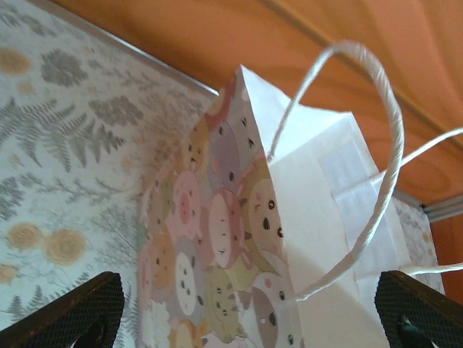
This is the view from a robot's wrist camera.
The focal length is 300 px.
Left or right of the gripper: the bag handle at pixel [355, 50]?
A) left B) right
B) right
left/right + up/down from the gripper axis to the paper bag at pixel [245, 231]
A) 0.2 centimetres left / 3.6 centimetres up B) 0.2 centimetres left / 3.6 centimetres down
B) 0.2 centimetres left / 3.6 centimetres down
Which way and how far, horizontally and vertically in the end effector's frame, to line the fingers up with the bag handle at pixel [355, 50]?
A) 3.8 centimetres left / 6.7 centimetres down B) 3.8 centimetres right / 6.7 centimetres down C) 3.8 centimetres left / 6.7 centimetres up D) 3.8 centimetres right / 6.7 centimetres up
D) 3.8 centimetres right / 6.7 centimetres up
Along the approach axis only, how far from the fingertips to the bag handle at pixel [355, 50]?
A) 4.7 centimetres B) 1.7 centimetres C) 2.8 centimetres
A) 4.7 centimetres
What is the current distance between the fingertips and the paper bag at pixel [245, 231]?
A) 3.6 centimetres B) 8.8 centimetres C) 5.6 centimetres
B) 8.8 centimetres
